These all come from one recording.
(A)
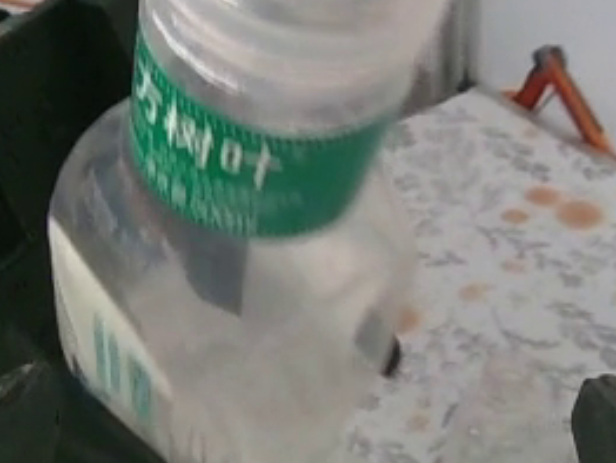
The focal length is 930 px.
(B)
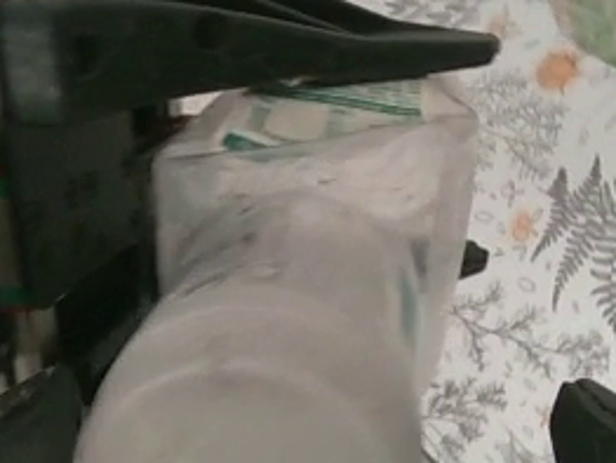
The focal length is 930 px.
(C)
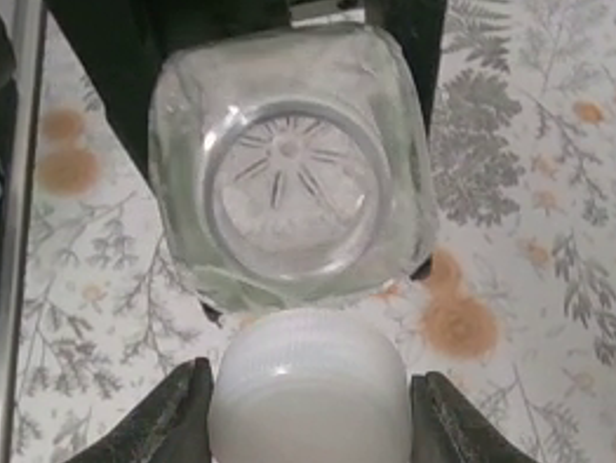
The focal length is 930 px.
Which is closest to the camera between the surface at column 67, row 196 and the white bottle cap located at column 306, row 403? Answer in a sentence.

Of the two, the surface at column 67, row 196 and the white bottle cap located at column 306, row 403, the one nearest the camera is the white bottle cap located at column 306, row 403.

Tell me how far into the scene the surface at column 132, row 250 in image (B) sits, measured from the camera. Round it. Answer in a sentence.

From the look of it, the surface at column 132, row 250 in image (B) is 9 inches from the camera.

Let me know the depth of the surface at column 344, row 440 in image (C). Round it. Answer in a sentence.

The surface at column 344, row 440 in image (C) appears at a camera distance of 5 inches.

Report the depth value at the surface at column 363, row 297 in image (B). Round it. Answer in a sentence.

The camera is separated from the surface at column 363, row 297 in image (B) by 5 inches.

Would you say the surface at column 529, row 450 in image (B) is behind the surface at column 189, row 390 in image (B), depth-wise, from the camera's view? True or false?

True

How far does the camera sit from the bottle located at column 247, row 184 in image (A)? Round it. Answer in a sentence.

From the look of it, the bottle located at column 247, row 184 in image (A) is 5 inches from the camera.

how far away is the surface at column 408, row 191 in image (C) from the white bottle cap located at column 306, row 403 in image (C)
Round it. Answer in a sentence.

The actual distance between the white bottle cap located at column 306, row 403 in image (C) and the surface at column 408, row 191 in image (C) is close to 2 inches.

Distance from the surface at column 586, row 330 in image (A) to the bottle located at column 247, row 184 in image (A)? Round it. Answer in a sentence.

The distance from the bottle located at column 247, row 184 in image (A) to the surface at column 586, row 330 in image (A) is 24 inches.

